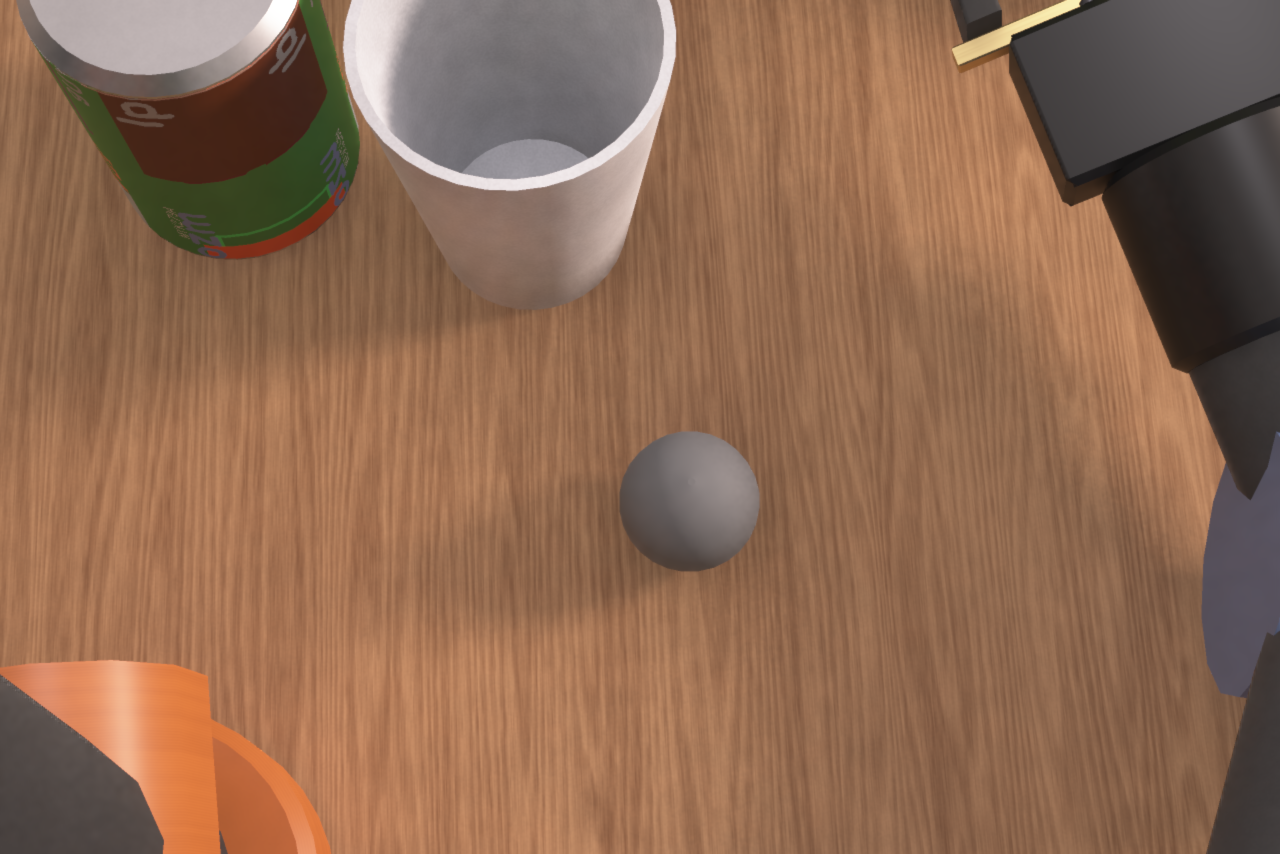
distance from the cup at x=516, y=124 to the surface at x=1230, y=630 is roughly 25.5 cm
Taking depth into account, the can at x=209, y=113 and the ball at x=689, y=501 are 16.2 cm apart.
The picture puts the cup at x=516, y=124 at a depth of 55.6 cm.
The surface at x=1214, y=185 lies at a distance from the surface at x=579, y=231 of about 16.5 cm.
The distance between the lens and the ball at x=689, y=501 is 49.1 cm.
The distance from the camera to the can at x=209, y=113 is 46.6 cm.
